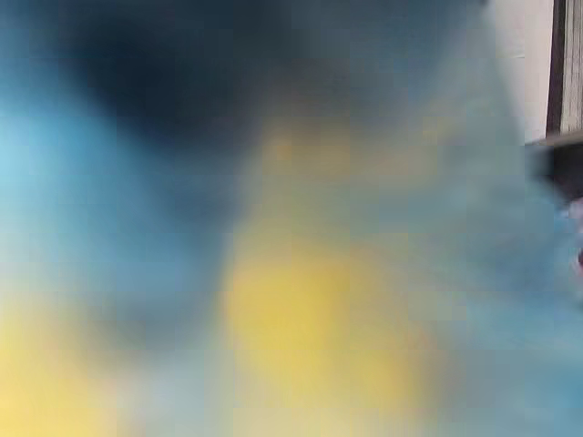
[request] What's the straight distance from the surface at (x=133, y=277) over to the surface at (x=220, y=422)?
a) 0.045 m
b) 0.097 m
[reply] a) 0.045 m
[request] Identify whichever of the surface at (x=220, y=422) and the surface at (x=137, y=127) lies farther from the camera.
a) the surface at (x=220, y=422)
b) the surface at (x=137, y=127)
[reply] b) the surface at (x=137, y=127)
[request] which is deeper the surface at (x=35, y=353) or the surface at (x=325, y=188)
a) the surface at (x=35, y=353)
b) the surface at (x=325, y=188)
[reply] b) the surface at (x=325, y=188)
